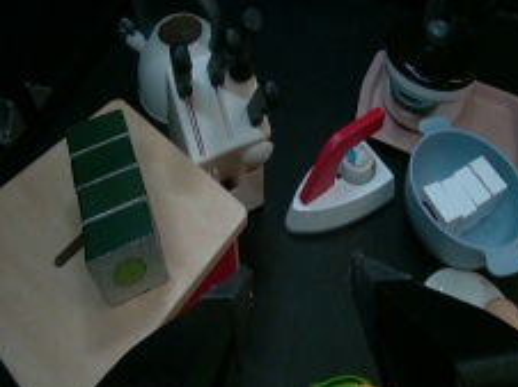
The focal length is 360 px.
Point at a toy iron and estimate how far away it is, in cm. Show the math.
Position in the image: (347, 182)
Opposite edges: (323, 149), (363, 216)
Span in the image = sqrt((363 - 323)^2 + (216 - 149)^2) = 78 px
Physical span ≈ 8.2 cm
Distance = focal length * physical span / span in the image = 360 * 8.2 / 78 = 37.8 cm
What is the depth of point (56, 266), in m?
0.251
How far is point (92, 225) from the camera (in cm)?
22.7
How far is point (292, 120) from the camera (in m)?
0.479
